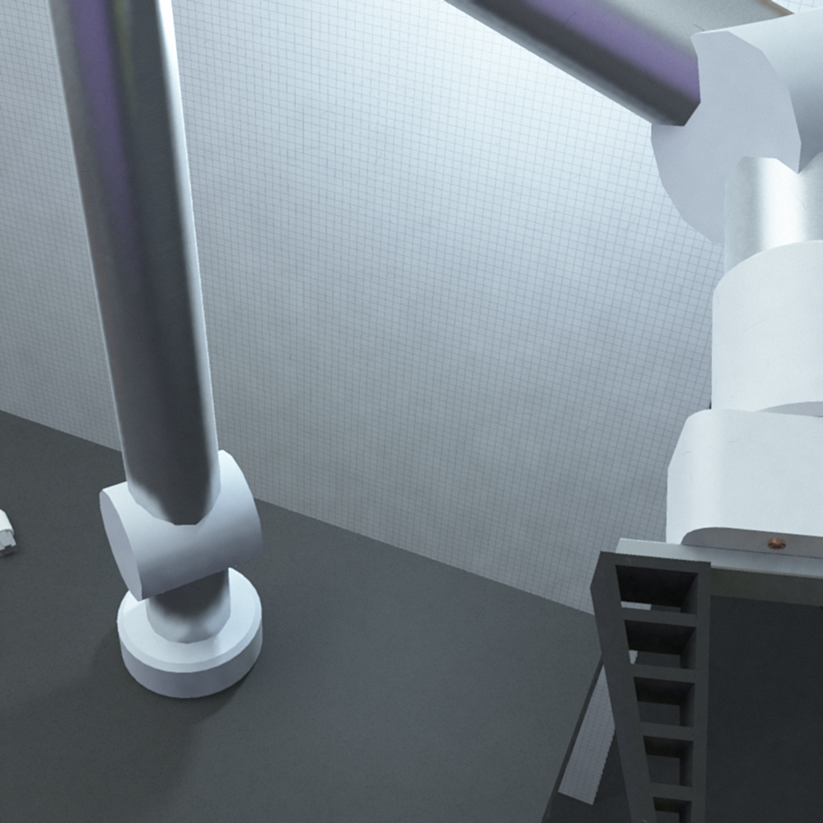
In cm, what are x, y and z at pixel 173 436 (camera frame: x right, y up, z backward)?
(-13.1, -1.4, -66.6)

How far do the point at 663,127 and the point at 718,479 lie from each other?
15.0cm

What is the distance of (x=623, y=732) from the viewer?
32.1cm

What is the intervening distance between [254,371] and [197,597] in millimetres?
606

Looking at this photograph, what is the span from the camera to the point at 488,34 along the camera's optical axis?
0.984 metres

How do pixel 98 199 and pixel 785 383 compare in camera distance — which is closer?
pixel 785 383

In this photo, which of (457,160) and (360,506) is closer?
(457,160)

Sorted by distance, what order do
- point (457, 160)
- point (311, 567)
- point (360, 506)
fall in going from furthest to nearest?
point (360, 506) > point (457, 160) > point (311, 567)

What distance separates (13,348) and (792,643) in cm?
118.2

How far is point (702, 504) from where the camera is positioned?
32.5 cm

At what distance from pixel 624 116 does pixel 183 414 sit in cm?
50.0

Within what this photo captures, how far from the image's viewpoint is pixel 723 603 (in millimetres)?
1855

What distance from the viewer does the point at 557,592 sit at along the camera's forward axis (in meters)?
1.360

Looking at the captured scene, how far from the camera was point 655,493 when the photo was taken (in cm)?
121.5

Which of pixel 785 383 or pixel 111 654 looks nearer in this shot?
pixel 785 383

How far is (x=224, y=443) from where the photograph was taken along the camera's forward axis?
1.426 meters

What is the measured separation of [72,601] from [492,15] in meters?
0.559

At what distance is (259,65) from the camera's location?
1.087m

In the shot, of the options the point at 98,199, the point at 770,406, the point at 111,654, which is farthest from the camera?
the point at 111,654

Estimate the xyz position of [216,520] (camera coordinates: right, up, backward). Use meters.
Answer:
(-0.115, -0.064, -0.714)

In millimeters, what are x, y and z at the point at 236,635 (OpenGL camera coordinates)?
(-113, -145, -781)

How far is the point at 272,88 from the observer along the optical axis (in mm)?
1097

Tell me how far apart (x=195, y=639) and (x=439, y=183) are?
50.0cm
